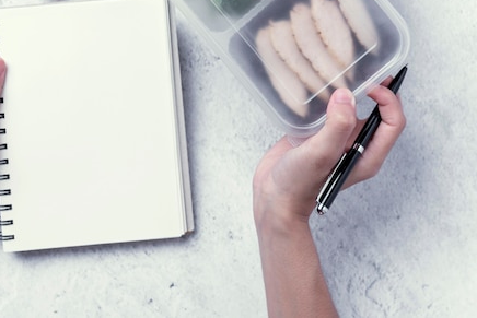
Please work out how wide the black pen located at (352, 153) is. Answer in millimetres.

10 millimeters

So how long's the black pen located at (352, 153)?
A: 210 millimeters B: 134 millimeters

B

